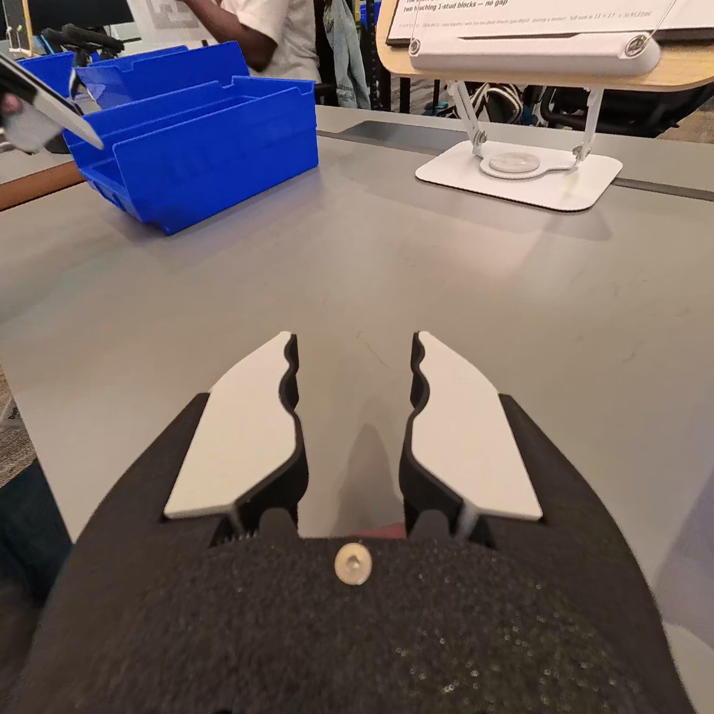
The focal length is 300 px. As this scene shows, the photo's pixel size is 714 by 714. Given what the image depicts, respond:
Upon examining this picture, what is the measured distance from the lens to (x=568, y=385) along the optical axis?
0.197 metres

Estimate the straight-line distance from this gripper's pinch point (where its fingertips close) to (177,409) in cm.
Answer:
15.4

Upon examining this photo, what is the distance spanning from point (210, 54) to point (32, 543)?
2.933 ft

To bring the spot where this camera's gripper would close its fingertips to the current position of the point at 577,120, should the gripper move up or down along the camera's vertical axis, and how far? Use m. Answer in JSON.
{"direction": "up", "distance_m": 1.025}

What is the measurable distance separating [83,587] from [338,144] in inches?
26.02

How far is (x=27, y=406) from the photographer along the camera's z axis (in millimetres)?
230

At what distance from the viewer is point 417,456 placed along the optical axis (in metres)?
0.072

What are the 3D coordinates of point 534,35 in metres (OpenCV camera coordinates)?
(0.153, -0.276, 0.257)

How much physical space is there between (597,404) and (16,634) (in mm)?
417

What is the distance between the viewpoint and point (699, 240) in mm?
278

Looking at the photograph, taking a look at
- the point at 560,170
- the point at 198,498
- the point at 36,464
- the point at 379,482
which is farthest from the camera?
the point at 560,170

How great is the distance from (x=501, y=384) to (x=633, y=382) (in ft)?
0.269

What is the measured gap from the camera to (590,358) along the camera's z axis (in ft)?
0.683

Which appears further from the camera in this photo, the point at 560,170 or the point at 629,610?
the point at 560,170

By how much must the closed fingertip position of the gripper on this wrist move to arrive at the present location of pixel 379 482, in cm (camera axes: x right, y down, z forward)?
(1.3, 8.1, 2.7)

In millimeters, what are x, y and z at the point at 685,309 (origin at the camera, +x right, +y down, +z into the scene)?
(250, -36, 228)

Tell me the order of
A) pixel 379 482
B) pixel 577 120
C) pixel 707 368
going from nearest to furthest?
pixel 379 482 → pixel 707 368 → pixel 577 120

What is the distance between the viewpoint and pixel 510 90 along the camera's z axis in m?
1.711

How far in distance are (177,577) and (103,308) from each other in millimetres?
350

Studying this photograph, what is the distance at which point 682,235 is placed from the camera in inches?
11.23

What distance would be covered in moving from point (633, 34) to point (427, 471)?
34.7cm

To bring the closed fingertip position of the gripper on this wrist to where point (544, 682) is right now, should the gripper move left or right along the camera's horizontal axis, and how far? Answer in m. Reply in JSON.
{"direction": "right", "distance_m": 0.024}

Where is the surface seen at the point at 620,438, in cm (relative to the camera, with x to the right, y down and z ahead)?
(15.1, 4.7, 17.2)

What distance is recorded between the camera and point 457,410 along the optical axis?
8.6cm

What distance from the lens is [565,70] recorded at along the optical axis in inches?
9.82

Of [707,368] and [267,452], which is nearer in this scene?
[267,452]

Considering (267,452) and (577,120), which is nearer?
(267,452)
